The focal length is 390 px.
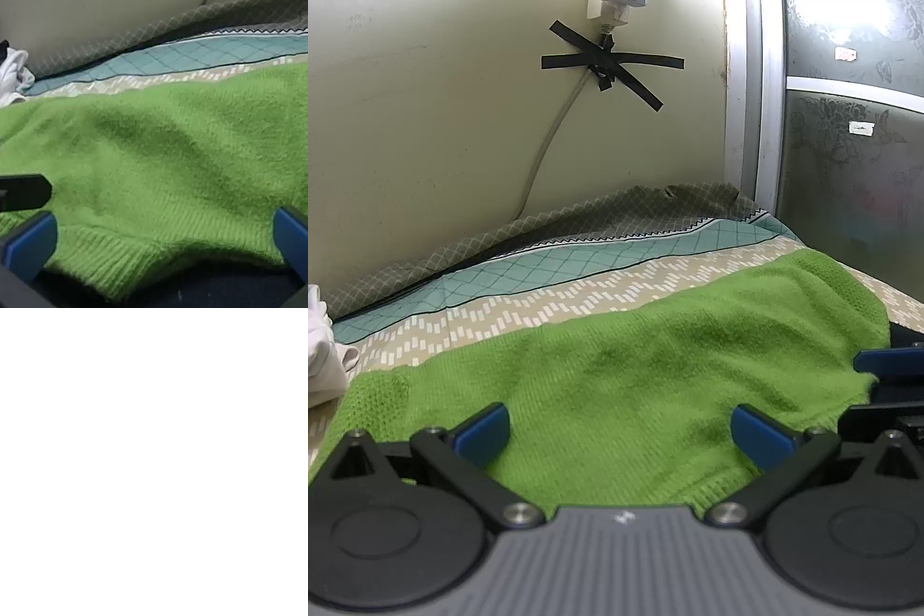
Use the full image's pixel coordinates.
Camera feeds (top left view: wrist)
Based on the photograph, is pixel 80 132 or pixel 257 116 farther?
pixel 80 132

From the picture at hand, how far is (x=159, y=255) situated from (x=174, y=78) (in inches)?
10.87

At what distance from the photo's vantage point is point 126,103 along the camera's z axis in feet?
0.790

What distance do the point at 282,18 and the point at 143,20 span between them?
200 mm

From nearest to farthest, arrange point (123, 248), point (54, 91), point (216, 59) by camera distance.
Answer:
point (123, 248) < point (216, 59) < point (54, 91)

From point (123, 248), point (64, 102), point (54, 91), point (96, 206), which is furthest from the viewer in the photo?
point (54, 91)

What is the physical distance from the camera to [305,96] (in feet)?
0.634

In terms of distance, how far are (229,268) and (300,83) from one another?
11.1cm

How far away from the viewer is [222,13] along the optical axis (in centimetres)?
47.6

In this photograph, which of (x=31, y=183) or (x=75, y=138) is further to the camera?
(x=75, y=138)

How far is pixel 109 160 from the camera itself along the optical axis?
221 mm

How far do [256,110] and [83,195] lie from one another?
0.104 m

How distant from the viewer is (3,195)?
183 millimetres

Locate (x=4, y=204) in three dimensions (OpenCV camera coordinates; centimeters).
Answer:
(-7.5, 2.6, 18.6)

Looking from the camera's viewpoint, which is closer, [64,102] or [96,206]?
[96,206]

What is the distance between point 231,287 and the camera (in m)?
0.153

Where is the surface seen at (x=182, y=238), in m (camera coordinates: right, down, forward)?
(0.012, 0.036, 0.162)

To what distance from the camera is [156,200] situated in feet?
0.624

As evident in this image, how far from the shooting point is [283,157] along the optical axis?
0.589 ft

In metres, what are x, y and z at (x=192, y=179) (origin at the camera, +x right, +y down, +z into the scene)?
(0.019, 0.013, 0.193)

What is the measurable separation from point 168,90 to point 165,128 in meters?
0.035

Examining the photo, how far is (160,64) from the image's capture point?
1.476 feet

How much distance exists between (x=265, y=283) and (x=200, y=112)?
104mm
